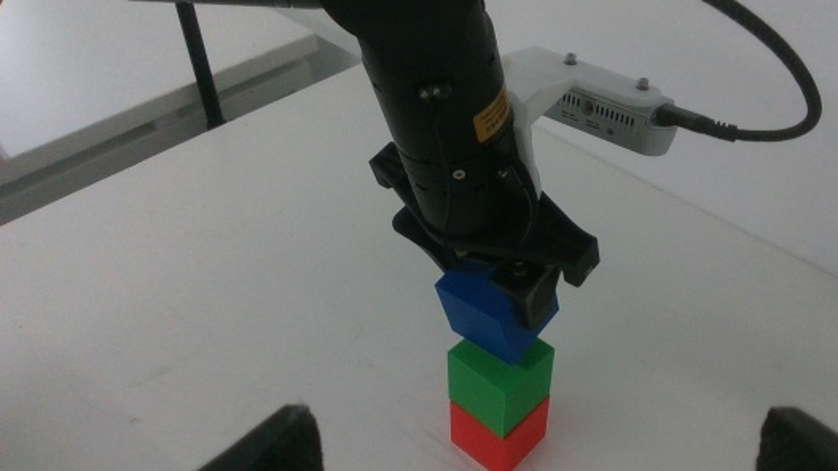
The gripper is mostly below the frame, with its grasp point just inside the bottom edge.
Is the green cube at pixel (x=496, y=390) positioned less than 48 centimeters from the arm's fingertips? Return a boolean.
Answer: true
